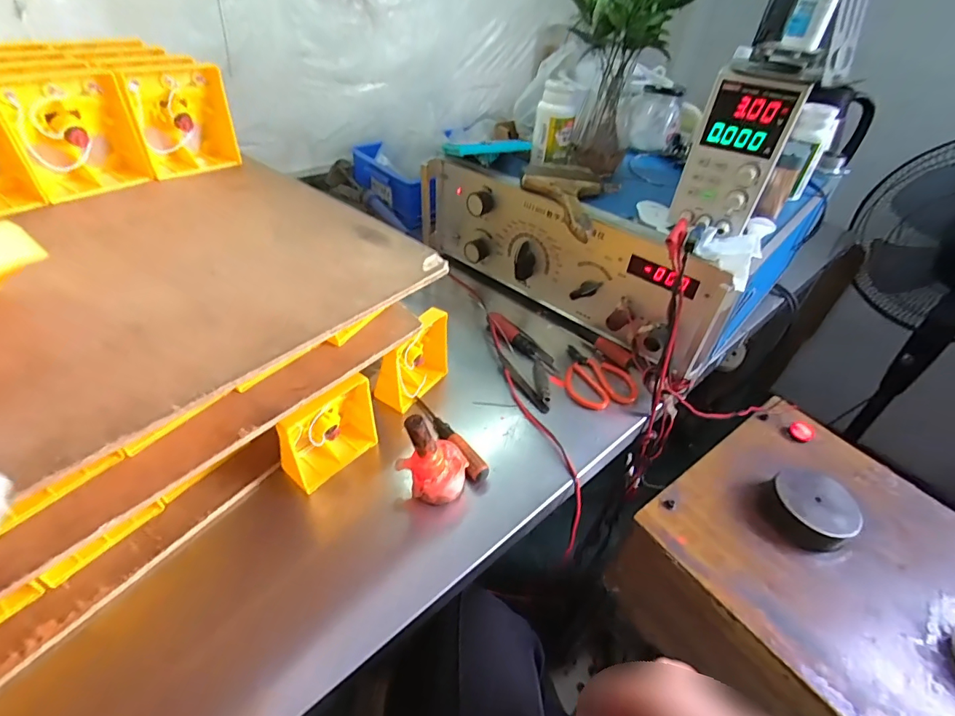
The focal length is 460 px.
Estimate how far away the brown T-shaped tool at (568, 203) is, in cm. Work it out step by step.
Edges: (523, 175), (601, 194)
Real span across the view ≈ 9.7 cm
Span in the image = sqrt((601 - 523)^2 + (194 - 175)^2) = 80 px
Distance from the camera = focal length * real span / span in the image = 460 * 9.7 / 80 = 55.8 cm
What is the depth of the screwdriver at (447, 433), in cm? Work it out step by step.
Edges: (419, 397), (478, 482)
Real span across the view ≈ 10.3 cm
Span in the image = sqrt((478 - 419)^2 + (482 - 397)^2) = 103 px
Distance from the camera = focal length * real span / span in the image = 460 * 10.3 / 103 = 46.0 cm
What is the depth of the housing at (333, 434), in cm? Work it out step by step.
Edges: (280, 465), (372, 406)
Real span across the view ≈ 10.0 cm
Span in the image = sqrt((372 - 280)^2 + (465 - 406)^2) = 109 px
Distance from the camera = focal length * real span / span in the image = 460 * 10.0 / 109 = 42.2 cm
